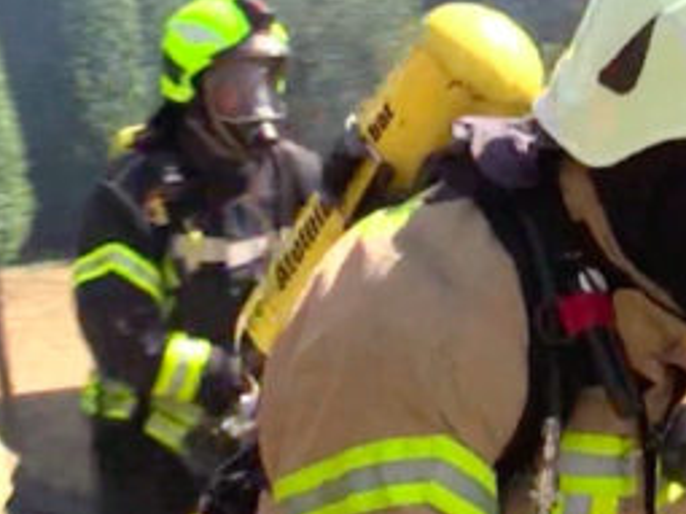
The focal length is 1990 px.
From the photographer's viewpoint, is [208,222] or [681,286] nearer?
[681,286]

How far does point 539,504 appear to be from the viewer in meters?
2.15

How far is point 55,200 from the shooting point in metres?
15.6

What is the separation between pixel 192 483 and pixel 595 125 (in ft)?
10.0

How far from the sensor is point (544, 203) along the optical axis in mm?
2288

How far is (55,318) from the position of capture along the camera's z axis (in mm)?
12631

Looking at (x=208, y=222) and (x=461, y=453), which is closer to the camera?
(x=461, y=453)

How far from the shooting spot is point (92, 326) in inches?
198

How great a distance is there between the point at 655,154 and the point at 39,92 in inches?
549

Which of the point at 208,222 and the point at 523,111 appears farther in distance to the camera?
the point at 208,222

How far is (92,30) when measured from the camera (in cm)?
1565

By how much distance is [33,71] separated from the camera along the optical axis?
52.1ft

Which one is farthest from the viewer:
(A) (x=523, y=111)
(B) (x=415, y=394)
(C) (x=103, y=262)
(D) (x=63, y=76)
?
(D) (x=63, y=76)

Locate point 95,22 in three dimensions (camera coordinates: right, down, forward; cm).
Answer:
(-190, -181, 1570)

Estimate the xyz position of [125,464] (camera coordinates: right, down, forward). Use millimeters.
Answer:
(-558, 534, 5199)

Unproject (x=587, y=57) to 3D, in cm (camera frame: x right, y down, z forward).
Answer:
(28, -23, 227)

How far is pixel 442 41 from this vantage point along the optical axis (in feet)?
12.3

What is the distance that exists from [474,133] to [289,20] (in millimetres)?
10793

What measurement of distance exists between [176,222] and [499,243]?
9.83 feet

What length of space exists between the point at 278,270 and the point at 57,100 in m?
12.0

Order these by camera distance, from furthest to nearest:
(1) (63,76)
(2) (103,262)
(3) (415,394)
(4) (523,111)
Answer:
(1) (63,76)
(2) (103,262)
(4) (523,111)
(3) (415,394)

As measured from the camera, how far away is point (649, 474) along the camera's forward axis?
7.64 ft

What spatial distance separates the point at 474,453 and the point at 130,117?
13715 millimetres
